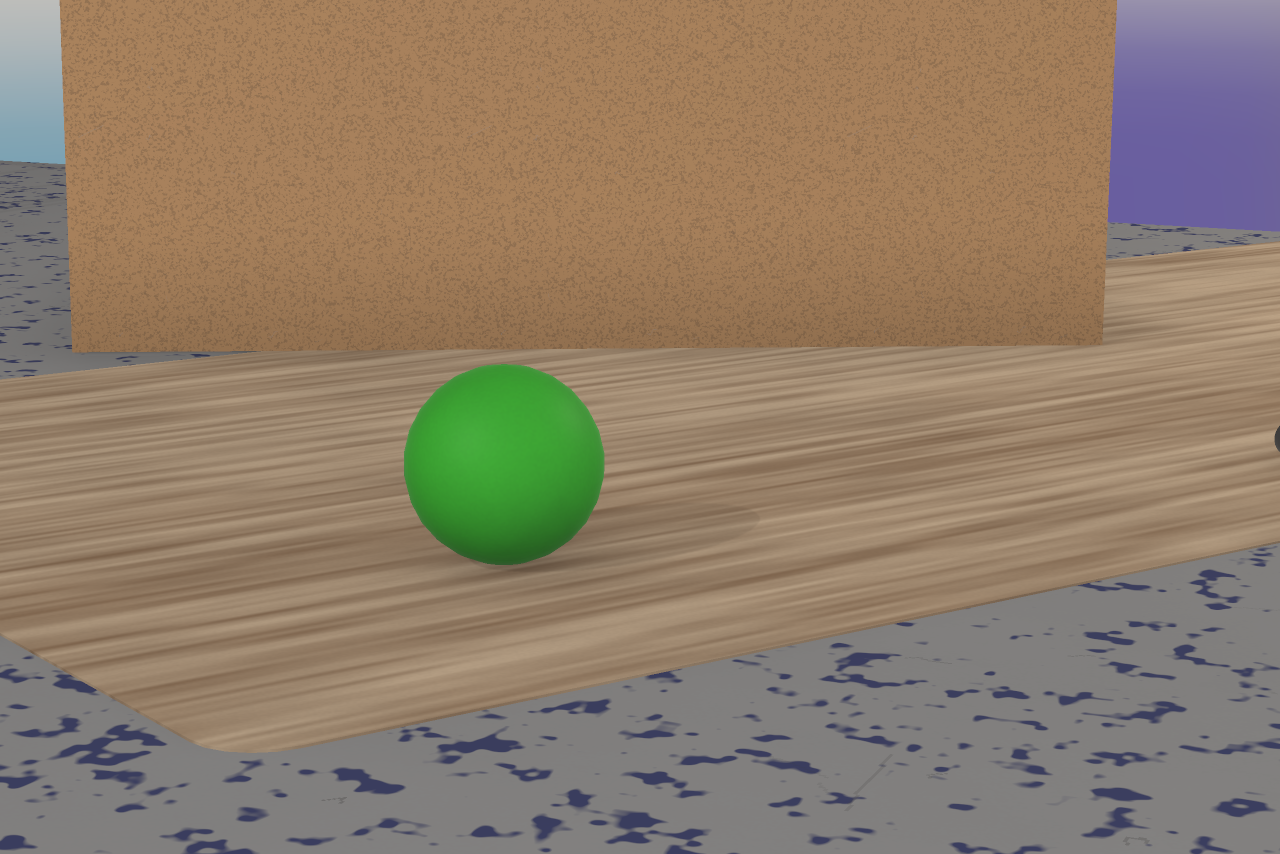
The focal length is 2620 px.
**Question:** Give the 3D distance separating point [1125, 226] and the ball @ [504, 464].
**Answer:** 24.1 inches

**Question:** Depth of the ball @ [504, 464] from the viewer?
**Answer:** 19.5 inches

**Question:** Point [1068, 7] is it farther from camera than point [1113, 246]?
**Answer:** no

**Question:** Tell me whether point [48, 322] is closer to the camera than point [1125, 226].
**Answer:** yes

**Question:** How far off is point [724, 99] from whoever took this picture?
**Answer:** 29.6 inches

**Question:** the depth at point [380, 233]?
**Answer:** 29.6 inches

